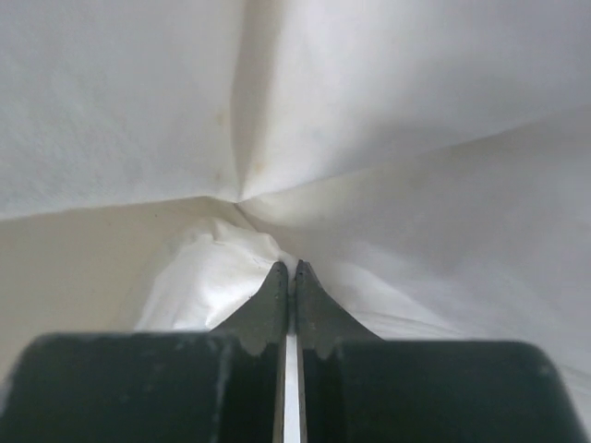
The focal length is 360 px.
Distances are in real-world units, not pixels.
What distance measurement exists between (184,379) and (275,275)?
0.093 metres

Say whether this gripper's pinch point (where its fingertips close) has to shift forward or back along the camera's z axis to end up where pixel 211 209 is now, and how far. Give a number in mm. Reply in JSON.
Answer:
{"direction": "forward", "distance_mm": 34}

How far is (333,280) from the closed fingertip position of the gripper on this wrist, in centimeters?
2.8

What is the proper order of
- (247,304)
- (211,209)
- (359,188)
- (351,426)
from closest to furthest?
(351,426), (247,304), (359,188), (211,209)

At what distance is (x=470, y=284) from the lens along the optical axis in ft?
0.425

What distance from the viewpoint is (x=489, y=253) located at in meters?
0.122

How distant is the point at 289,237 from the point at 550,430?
149 millimetres

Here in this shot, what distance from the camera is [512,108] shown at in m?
0.104

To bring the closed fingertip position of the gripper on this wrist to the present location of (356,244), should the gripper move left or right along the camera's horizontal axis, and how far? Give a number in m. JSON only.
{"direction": "right", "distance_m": 0.027}

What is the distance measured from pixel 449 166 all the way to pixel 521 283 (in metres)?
0.046

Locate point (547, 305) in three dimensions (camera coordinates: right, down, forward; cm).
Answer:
(8.2, 2.6, 11.6)

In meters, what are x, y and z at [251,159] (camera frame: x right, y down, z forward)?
(-0.017, -0.025, 0.134)

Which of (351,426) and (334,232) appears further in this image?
(334,232)

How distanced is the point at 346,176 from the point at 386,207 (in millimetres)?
20

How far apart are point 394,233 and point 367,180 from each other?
0.93 inches

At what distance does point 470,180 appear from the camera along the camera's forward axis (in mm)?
119

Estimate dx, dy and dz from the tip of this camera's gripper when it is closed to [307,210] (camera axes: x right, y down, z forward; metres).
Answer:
(0.006, -0.025, 0.016)

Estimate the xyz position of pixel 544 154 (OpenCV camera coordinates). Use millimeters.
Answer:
(72, -21, 104)

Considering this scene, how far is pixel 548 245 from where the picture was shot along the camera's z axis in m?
0.111

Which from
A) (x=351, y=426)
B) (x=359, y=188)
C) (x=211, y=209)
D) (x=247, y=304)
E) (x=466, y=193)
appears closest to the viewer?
(x=351, y=426)

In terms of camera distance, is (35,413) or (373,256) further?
(373,256)

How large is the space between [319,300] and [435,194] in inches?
2.37

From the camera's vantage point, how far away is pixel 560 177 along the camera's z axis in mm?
104

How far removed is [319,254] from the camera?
0.556 ft

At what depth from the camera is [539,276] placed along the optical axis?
11.5 centimetres

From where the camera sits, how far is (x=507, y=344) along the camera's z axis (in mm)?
33

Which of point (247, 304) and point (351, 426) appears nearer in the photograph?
point (351, 426)
